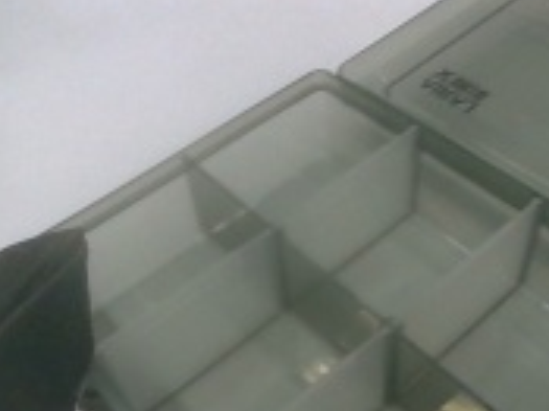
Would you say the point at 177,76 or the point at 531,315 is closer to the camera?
the point at 531,315

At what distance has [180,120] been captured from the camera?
310 millimetres

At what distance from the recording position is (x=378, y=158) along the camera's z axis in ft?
0.72

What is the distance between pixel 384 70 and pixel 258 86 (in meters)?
0.06

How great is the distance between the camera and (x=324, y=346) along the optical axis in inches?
8.60

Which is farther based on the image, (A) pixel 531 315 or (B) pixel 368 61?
(B) pixel 368 61

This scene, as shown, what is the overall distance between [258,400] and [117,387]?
0.158 ft

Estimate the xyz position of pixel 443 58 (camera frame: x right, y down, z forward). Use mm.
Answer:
(78, -68, 317)

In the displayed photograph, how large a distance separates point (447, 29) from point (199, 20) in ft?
0.42

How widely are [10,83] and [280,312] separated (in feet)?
0.68

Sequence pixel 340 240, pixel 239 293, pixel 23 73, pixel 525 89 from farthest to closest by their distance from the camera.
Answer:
pixel 23 73
pixel 525 89
pixel 340 240
pixel 239 293

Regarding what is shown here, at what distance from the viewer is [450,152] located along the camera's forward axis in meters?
0.22

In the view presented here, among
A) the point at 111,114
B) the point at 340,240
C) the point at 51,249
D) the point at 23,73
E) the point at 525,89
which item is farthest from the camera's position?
the point at 23,73

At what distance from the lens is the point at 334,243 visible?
230 mm

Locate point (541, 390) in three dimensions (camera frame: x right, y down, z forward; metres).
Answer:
(0.080, 0.055, 0.200)

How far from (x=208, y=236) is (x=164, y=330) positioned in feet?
0.22

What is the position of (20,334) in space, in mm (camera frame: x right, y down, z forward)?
(-27, 14, 72)

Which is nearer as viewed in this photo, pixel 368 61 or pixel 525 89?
pixel 525 89

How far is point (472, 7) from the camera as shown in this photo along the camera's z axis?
1.122 feet

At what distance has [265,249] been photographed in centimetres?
20.4

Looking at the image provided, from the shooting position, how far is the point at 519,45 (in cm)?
31.6

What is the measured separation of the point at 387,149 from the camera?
0.22 metres

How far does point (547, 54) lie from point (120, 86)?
200 millimetres
